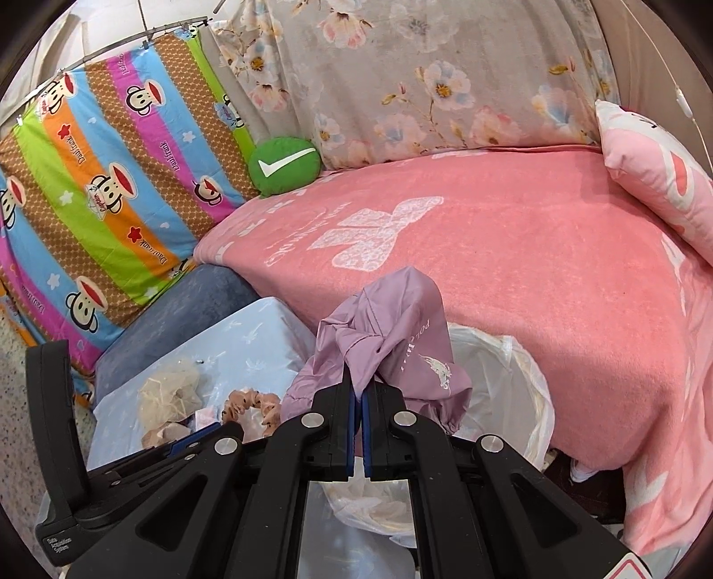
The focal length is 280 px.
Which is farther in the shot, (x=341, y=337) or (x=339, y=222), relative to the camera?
(x=339, y=222)

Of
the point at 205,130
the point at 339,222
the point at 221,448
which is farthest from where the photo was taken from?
the point at 205,130

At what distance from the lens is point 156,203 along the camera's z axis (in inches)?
33.61

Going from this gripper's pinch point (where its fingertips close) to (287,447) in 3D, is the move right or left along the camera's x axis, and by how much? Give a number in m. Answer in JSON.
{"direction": "left", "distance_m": 0.021}

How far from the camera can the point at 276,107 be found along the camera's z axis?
101.1 cm

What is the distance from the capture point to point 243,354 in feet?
1.481

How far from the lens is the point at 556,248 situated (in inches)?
12.17

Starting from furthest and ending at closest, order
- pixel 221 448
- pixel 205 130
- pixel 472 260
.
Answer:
pixel 205 130 > pixel 472 260 > pixel 221 448

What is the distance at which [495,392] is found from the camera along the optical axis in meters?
0.302

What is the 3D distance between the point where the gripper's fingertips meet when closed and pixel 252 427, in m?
0.112

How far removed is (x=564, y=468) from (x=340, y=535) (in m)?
0.408

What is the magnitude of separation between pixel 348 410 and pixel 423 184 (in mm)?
670

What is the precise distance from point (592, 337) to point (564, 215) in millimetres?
249

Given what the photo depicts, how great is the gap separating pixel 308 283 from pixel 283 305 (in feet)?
0.349

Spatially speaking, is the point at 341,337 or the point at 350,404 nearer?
the point at 350,404

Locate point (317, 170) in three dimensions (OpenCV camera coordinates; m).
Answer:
(-0.192, -0.611, 1.203)

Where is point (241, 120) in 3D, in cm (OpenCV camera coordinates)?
(-57.5, -87.8, 106.0)

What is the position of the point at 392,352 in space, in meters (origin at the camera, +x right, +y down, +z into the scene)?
(0.015, 0.023, 0.116)

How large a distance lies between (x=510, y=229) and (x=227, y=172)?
1.212 metres

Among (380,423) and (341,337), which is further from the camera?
(341,337)

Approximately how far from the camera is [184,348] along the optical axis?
54.5cm

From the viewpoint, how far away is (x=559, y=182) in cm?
42.4

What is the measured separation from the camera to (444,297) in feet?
1.085

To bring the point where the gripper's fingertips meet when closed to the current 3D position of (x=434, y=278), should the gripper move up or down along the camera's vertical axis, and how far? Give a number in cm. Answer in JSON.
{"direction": "up", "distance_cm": 6.5}

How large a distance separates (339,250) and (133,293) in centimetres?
95.5

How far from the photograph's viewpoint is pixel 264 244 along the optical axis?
70.8 cm

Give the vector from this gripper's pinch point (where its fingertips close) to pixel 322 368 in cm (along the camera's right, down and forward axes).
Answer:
(-2.0, -0.1, 0.9)
